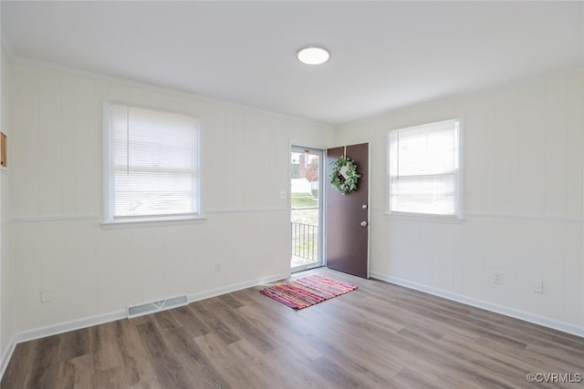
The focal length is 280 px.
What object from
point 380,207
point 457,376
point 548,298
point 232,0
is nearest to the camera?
point 232,0

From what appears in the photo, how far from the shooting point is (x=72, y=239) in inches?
105

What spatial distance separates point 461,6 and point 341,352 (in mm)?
2614

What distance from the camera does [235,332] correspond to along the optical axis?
2641mm

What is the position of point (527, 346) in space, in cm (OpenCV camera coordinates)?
(201, 130, 239)

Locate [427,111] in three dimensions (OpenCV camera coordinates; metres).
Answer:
(1.76, -1.08, 3.65)

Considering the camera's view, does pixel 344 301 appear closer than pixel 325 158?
Yes

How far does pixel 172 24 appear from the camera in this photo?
194 cm

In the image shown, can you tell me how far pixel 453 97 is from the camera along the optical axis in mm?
3375

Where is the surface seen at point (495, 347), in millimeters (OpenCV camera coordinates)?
(1719, 1298, 2381)

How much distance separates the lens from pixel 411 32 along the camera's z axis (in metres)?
2.02

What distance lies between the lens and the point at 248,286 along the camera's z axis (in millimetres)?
3871

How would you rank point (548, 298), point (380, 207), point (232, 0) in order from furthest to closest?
point (380, 207)
point (548, 298)
point (232, 0)

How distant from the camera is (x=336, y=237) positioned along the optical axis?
4742mm

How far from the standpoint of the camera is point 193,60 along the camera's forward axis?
97.5 inches

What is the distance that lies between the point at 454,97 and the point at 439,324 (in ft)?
8.44

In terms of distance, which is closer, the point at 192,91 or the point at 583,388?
the point at 583,388

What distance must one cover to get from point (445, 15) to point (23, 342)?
4.14 metres

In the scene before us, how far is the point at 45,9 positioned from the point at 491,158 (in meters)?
4.07

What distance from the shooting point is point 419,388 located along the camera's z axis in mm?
1893

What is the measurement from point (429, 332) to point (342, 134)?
10.6 feet

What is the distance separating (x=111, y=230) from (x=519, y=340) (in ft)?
13.0

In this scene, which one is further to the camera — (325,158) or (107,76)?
(325,158)
